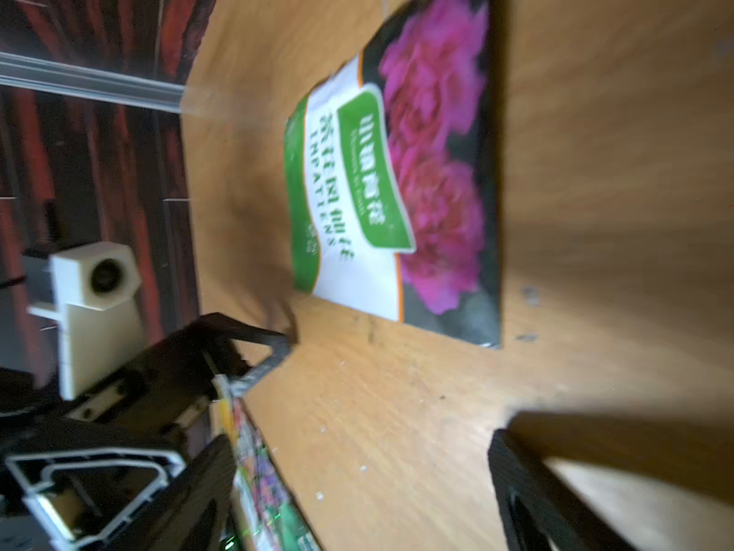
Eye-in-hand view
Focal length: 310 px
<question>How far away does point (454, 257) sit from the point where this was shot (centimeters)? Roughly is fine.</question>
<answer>10 centimeters</answer>
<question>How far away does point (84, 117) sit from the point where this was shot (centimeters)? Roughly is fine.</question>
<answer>56 centimeters</answer>
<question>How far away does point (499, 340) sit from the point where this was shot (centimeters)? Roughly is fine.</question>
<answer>9 centimeters</answer>
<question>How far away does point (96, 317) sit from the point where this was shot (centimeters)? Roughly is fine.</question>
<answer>17 centimeters</answer>
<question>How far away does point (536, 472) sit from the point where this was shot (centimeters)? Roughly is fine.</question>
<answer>8 centimeters</answer>
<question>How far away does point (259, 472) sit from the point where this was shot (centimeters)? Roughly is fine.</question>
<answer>36 centimeters</answer>
